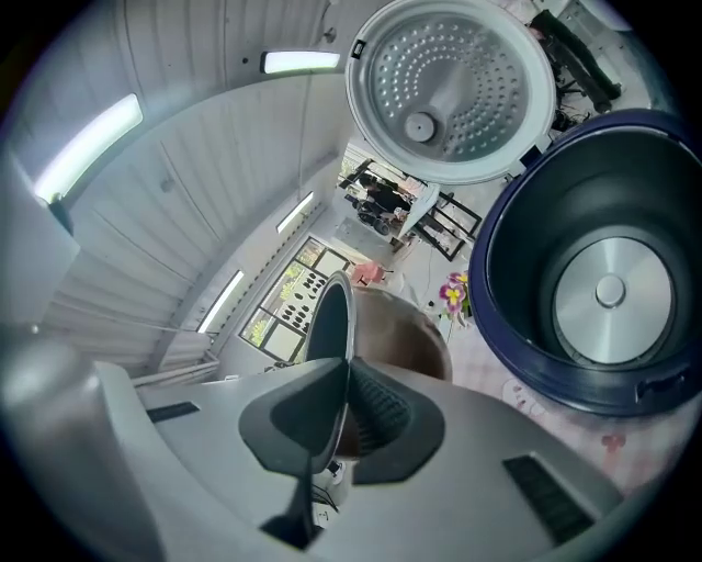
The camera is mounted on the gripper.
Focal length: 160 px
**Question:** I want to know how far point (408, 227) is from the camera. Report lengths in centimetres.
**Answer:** 168.2 cm

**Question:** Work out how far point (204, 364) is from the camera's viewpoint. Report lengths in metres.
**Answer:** 2.680 m

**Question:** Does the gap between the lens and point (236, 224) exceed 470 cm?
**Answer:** nope

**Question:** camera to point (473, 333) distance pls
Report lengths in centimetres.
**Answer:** 32.8 cm

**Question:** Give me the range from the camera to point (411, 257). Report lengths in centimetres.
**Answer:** 324.5 cm

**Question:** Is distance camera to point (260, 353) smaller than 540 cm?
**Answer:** yep

